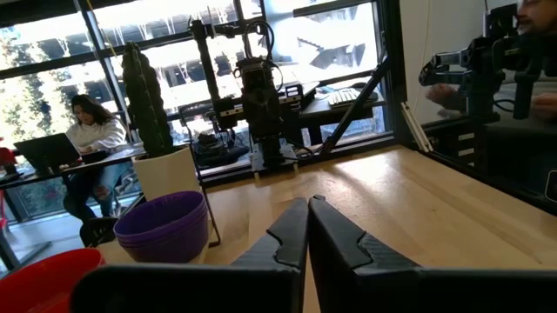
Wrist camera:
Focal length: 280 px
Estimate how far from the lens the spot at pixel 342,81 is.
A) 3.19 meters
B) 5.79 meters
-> A) 3.19 meters
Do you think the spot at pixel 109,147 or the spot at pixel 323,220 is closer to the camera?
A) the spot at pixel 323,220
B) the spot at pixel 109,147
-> A) the spot at pixel 323,220
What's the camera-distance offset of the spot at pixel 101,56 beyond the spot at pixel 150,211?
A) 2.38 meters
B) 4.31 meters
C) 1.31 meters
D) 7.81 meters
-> A) 2.38 meters
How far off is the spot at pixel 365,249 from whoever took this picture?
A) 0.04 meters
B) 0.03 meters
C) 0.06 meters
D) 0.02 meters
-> C) 0.06 meters
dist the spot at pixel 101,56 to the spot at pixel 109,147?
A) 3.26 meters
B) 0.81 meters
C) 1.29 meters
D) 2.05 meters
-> C) 1.29 meters
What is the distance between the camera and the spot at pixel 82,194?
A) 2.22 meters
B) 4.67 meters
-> A) 2.22 meters
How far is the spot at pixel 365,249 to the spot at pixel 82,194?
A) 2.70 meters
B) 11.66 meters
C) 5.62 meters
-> A) 2.70 meters
